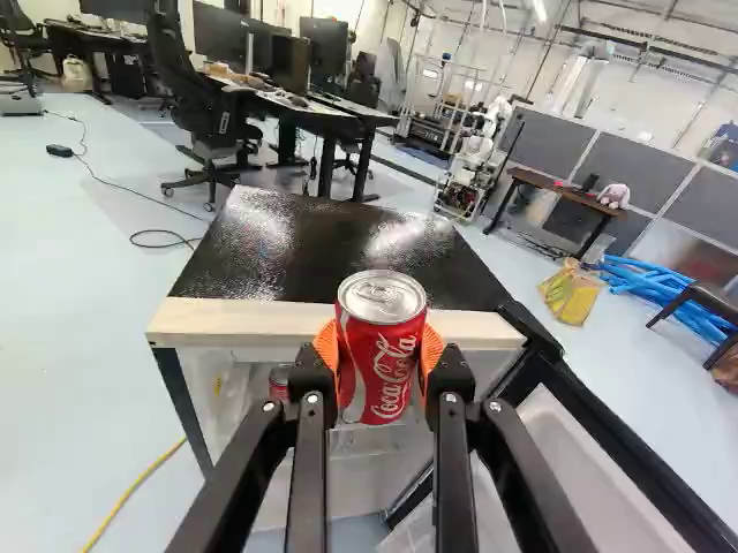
<question>500 cm — is the surface at <552, 239> closer than that to the camera? Answer yes or no.</question>
<answer>yes</answer>
<question>From this vantage point, how far off is the black office chair near <173, 70>? I need it in centimetres. A rough figure will do. Answer in a sentence.</question>
<answer>Its depth is about 158 cm.</answer>
<question>Estimate how far from the lens the surface at <85, 133> is. I need it in centimetres. A rough figure will do. Tell me briefly.</question>
<answer>Approximately 269 cm.</answer>
<question>Checking: how far is the black office chair near <173, 70> from the brown table near <551, 188>? I need it in centimetres. A rough figure will do. Tell me briefly.</question>
<answer>About 299 cm.</answer>
<question>Please give distance of the surface at <611, 260> from the surface at <138, 270>. I need it in centimetres. A rough figure will do. Tell me briefly.</question>
<answer>Roughly 389 cm in a straight line.</answer>
